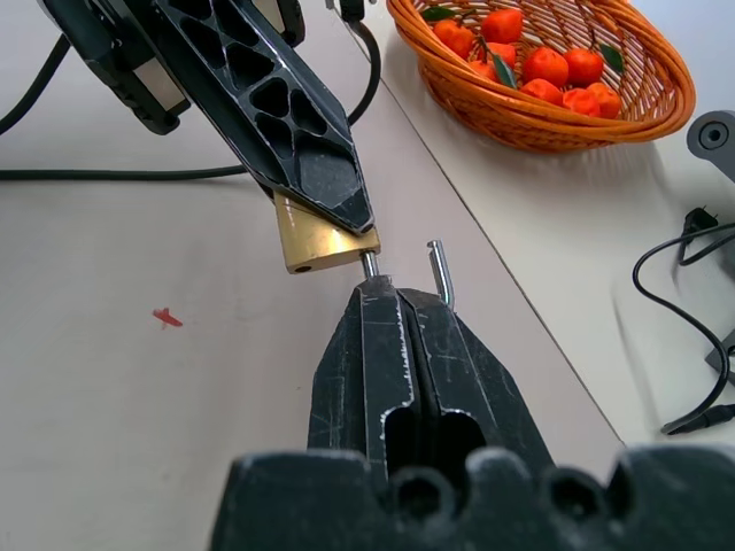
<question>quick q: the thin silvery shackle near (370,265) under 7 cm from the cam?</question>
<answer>No</answer>
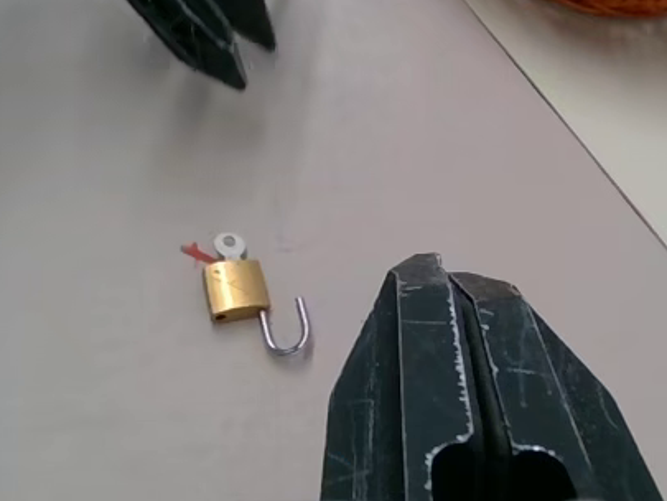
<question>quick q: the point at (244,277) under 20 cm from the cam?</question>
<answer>No</answer>
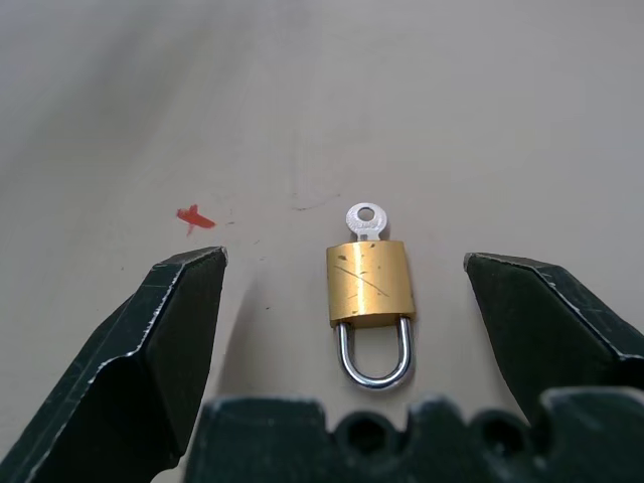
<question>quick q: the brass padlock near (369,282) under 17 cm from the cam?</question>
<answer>Yes</answer>
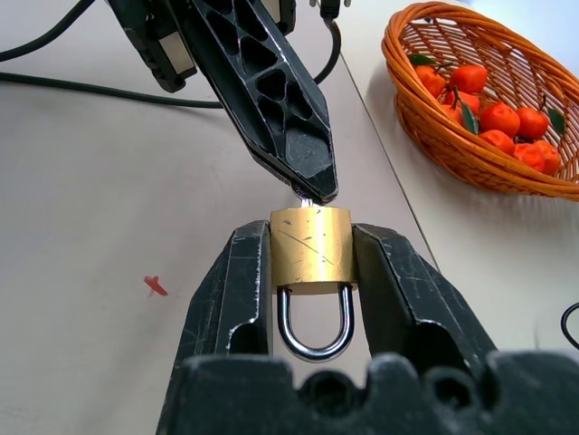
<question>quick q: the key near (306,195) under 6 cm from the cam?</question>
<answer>No</answer>
